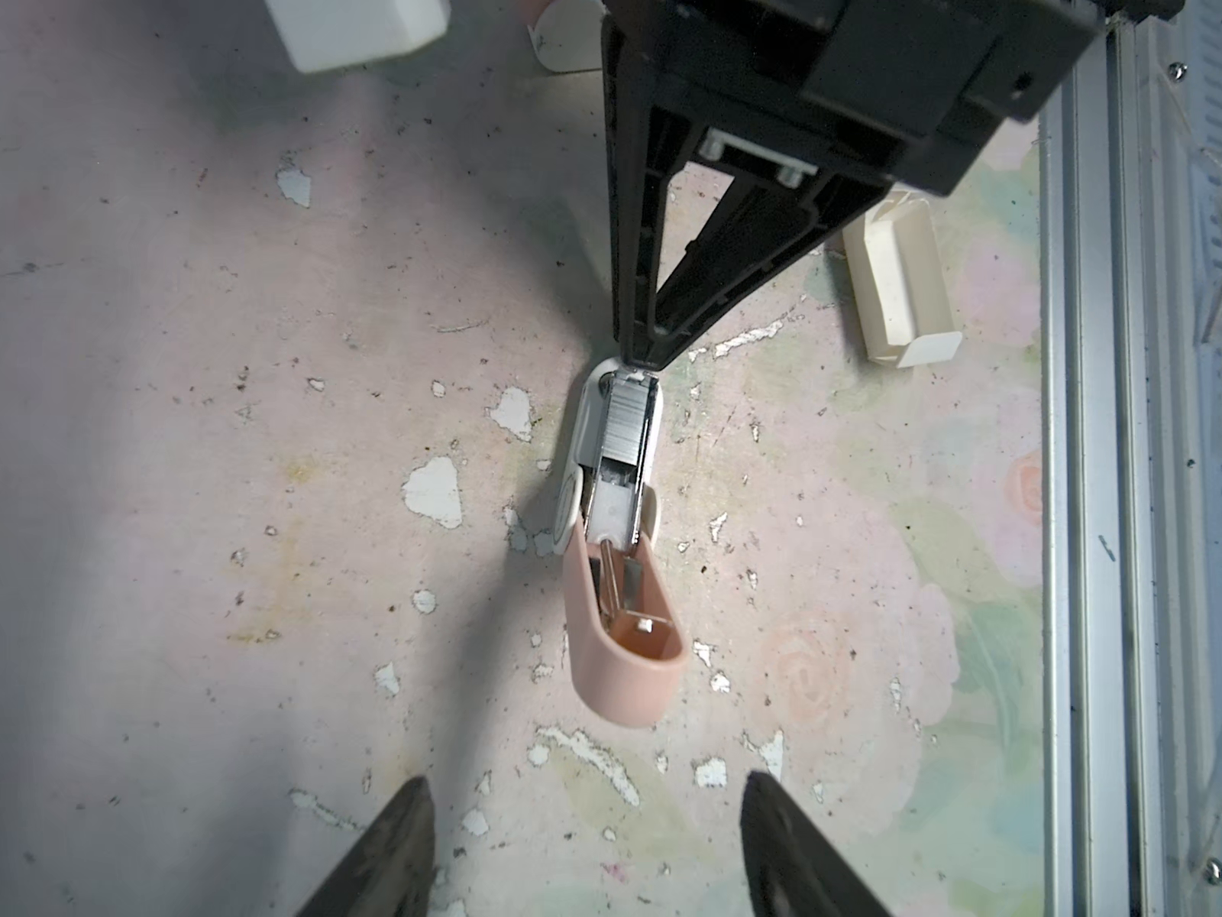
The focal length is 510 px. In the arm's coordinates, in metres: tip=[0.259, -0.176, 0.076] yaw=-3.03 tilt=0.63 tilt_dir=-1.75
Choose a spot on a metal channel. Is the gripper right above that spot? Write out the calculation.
Metal channel: pixel (617, 476)
Where the gripper would land: (535, 703)
Error right in the image ≈ 0.023 m
Error up in the image ≈ 0.066 m
Image right, in the arm's axes = (cos(yaw), sin(yaw)) = (cos(-3.03), sin(-3.03)) = (-0.994, -0.111)
Image up, in the arm's axes = (-sin(yaw), cos(yaw)) = (0.111, -0.994)
Move = error right × image right + error up × image up = 0.023 × (-0.994, -0.111) + 0.066 × (0.111, -0.994) = (-0.016, -0.068) m
Target = tip + move = (0.259, -0.176) + (-0.016, -0.068) = (0.243, -0.244) m
Distance to move = √((-0.016)² + (-0.068)²) = 0.070 m
Lined up (within 0.02 m)? 0.070 ≥ 0.02, so no
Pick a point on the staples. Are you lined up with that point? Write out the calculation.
Staples: pixel (625, 429)
Where the gripper would land: (535, 703)
Error right in the image ≈ 0.025 m
Error up in the image ≈ 0.080 m
Image right, in the arm's axes = (cos(yaw), sin(yaw)) = (cos(-3.03), sin(-3.03)) = (-0.994, -0.111)
Image up, in the arm's axes = (-sin(yaw), cos(yaw)) = (0.111, -0.994)
Move = error right × image right + error up × image up = 0.025 × (-0.994, -0.111) + 0.080 × (0.111, -0.994) = (-0.016, -0.082) m
Target = tip + move = (0.259, -0.176) + (-0.016, -0.082) = (0.243, -0.258) m
Distance to move = √((-0.016)² + (-0.082)²) = 0.084 m
Lined up (within 0.02 m)? 0.084 ≥ 0.02, so no
